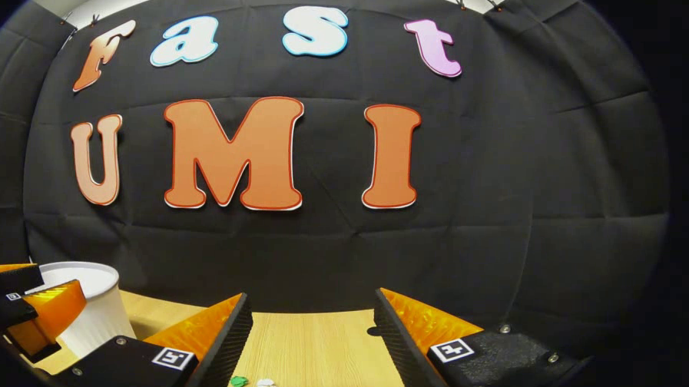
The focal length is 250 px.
Say whether the surface at (296, 10) sits closer to the lens than the surface at (505, 170) does. Yes or no? Yes.
Say whether the surface at (211, 192) sits closer to the lens than the surface at (456, 73) does. Yes or no? Yes.
Say whether the surface at (428, 134) sits closer to the lens than the surface at (293, 116) does. Yes or no? No.
